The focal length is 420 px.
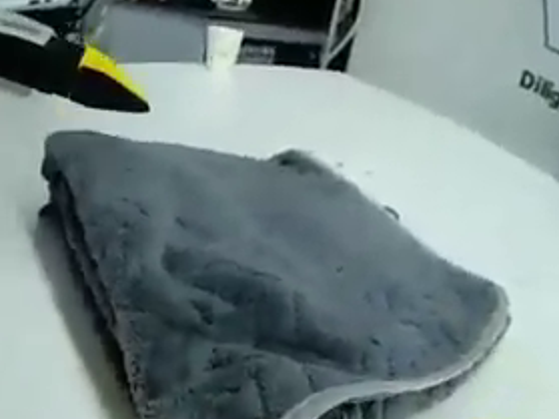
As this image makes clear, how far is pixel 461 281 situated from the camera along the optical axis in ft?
0.916

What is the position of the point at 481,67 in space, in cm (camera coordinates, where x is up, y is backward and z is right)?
(86.6, -229.5, 126.4)

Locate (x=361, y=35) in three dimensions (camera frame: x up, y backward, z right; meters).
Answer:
(1.167, -2.671, 0.586)

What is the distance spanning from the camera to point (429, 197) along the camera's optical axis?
46.2cm

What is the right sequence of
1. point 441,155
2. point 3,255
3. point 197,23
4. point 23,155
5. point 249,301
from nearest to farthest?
point 249,301 → point 3,255 → point 23,155 → point 441,155 → point 197,23

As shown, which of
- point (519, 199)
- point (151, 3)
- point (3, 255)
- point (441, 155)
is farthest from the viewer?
point (151, 3)

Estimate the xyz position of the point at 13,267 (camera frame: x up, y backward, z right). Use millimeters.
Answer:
(-33, -210, -153)

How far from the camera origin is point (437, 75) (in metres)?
2.476

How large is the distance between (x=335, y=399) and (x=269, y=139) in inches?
15.87

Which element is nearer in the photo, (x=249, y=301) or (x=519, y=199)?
(x=249, y=301)

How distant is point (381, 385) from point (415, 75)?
2730 millimetres

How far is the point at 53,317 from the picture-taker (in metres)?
0.189

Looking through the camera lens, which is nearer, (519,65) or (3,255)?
(3,255)

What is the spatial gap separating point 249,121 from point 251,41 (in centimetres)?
207.4

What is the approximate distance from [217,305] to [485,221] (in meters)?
0.381

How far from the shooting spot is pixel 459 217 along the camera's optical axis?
43.5 cm

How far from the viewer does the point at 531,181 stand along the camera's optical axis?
0.694m

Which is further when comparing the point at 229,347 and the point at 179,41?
the point at 179,41

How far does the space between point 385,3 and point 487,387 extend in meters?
2.779

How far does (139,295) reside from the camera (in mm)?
151

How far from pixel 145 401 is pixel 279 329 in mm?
64

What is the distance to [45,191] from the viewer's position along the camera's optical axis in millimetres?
290

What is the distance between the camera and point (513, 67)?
85.36 inches
